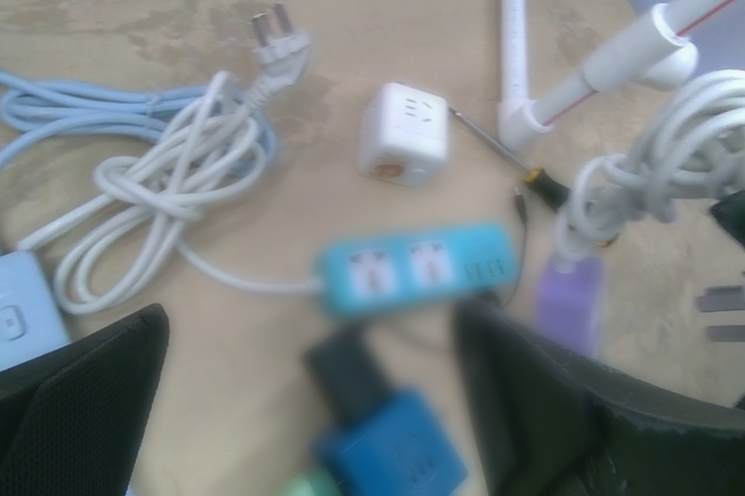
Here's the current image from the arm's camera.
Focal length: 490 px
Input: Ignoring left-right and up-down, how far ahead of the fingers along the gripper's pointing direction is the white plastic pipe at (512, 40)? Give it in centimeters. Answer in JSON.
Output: {"value_cm": 38.8}
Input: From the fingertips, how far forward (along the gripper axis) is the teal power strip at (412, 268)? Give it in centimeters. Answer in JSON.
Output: {"value_cm": 13.5}
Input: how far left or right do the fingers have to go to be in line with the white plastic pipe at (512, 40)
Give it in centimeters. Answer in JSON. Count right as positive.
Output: {"right_cm": 18.0}
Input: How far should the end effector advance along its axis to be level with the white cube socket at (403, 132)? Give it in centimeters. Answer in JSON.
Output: {"value_cm": 21.4}
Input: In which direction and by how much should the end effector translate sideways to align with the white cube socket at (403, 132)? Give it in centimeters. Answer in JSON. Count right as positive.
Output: {"right_cm": 5.2}
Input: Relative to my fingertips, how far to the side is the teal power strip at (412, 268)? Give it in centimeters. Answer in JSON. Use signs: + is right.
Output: {"right_cm": 5.8}
